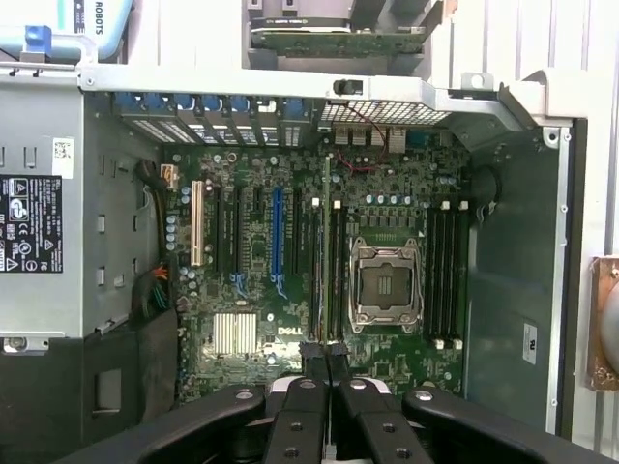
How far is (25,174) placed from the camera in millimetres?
245

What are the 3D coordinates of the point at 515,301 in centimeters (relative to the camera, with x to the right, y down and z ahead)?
(17.9, 5.6, 32.8)

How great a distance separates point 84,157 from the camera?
0.25 meters

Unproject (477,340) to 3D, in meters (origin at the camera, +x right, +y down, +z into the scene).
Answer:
(0.175, 0.109, 0.393)

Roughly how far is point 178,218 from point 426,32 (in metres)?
0.30

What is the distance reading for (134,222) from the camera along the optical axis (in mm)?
338

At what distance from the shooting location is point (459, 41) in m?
0.43

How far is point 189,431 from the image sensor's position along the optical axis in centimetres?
8.3

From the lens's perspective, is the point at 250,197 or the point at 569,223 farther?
the point at 250,197

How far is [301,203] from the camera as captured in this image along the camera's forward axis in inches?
15.73

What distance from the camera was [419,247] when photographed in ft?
1.35

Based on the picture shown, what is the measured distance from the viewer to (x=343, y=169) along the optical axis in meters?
0.40

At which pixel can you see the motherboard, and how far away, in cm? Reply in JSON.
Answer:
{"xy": [262, 243], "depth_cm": 40.1}

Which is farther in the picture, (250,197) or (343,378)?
(250,197)

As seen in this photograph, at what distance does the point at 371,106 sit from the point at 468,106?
7.8cm

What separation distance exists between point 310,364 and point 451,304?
0.32 meters

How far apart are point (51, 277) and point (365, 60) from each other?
1.167 feet

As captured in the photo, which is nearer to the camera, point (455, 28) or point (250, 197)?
point (250, 197)
